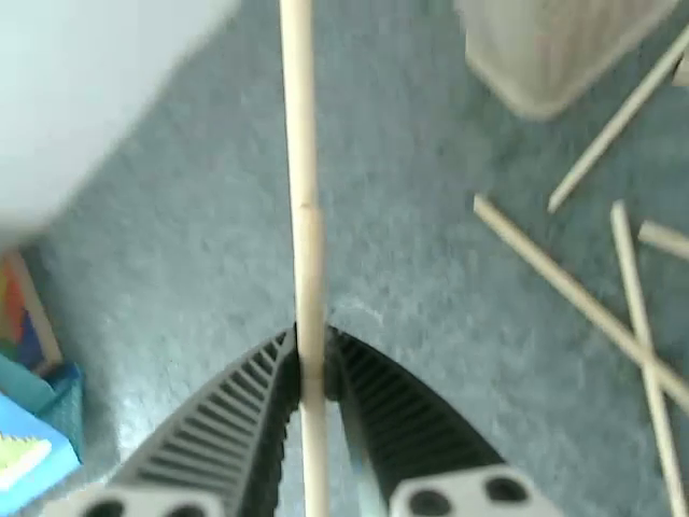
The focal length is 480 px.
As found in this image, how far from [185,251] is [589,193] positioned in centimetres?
27.6

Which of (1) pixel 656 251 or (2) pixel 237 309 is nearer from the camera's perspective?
(1) pixel 656 251

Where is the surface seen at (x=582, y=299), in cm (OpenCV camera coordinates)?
(12.7, 2.1, 25.8)

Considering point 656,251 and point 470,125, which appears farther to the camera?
point 470,125

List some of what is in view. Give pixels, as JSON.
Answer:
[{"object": "wooden chopstick", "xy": [298, 194]}]

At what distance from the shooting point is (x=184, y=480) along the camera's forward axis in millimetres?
79

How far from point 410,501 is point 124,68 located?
376mm

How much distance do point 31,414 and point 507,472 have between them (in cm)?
40.2

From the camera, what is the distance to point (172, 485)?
0.258ft

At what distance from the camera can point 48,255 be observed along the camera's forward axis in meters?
0.432

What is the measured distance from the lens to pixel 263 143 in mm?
348

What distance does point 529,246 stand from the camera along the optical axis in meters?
0.270

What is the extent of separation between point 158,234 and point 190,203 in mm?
38

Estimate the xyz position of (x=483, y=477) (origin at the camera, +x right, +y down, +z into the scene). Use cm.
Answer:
(2.2, 3.4, 7.6)

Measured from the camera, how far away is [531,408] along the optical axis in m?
0.268

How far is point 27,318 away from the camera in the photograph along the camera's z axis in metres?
0.430

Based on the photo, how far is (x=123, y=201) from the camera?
0.399 metres

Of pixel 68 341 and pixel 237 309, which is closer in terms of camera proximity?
pixel 237 309
